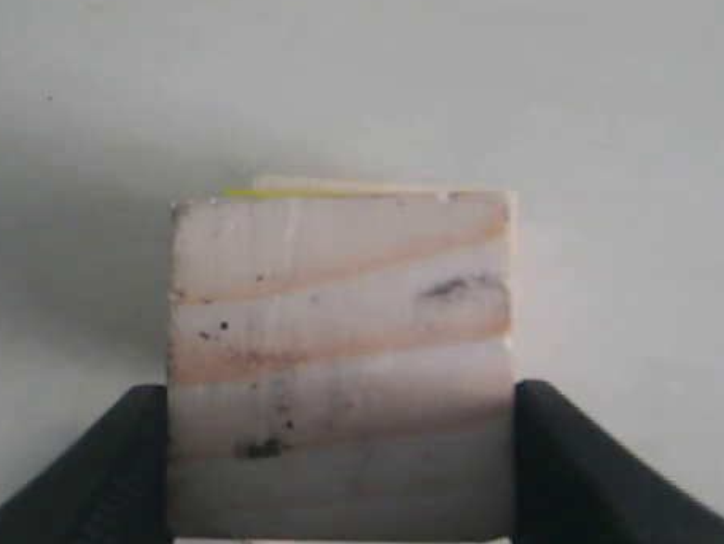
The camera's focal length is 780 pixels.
### Does the spot at [579, 501] or the spot at [285, 75] sit farther from the camera?
spot at [285, 75]

### Is the distance from the camera to the spot at [336, 357] smaller than the distance from the camera to the spot at [134, 336]? Return a boolean.
true

### camera to the spot at [306, 457] distance pls
Measure in millimeters. Roughly is fine. Number only.
93

